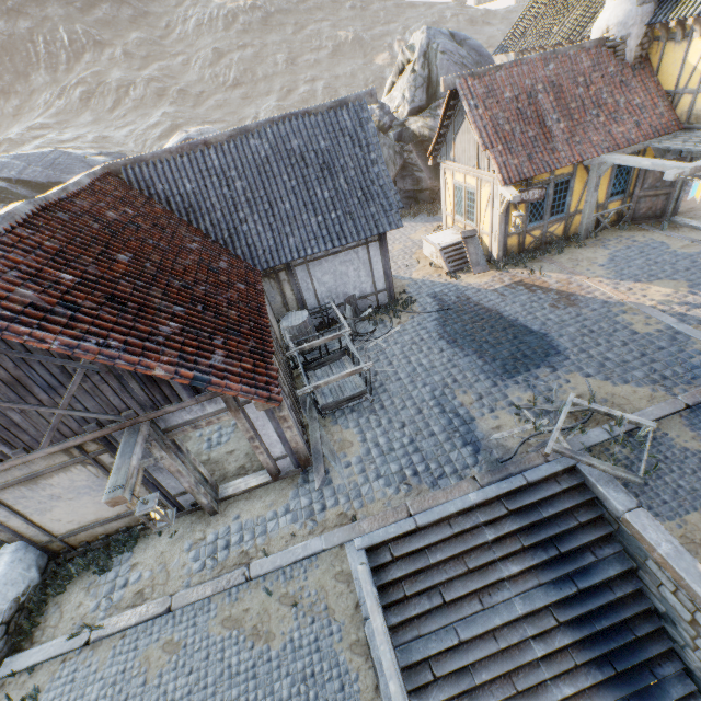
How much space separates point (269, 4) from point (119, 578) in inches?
3870

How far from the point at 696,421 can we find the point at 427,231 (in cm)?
1257

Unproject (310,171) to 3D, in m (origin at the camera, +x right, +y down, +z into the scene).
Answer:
(-1.13, -5.05, 9.89)

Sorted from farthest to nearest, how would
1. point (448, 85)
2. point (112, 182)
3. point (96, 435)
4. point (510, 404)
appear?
point (448, 85) > point (112, 182) > point (510, 404) > point (96, 435)

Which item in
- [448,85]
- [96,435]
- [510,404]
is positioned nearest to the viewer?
[96,435]

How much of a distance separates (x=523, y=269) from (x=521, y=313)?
2.74 m

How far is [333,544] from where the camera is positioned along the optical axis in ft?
21.1

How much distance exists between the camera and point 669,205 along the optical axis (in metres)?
12.6

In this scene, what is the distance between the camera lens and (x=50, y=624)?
6.42 m

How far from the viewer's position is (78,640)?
19.9 feet

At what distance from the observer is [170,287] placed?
20.9 ft

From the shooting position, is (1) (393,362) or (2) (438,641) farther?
(1) (393,362)

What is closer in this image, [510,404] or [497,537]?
[497,537]

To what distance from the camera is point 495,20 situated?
222 ft

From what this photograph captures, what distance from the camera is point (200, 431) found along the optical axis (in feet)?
31.2

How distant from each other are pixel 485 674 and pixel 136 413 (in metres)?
7.12

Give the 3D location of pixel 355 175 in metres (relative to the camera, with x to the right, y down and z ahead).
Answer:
(0.14, -4.95, 9.93)

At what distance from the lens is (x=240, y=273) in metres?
8.66

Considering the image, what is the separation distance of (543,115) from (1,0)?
100 m

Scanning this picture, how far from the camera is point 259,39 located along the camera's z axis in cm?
6400

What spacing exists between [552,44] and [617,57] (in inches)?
153

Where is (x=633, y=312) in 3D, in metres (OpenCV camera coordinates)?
(7.76, -1.04, 9.60)

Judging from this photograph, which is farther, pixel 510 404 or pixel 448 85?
pixel 448 85
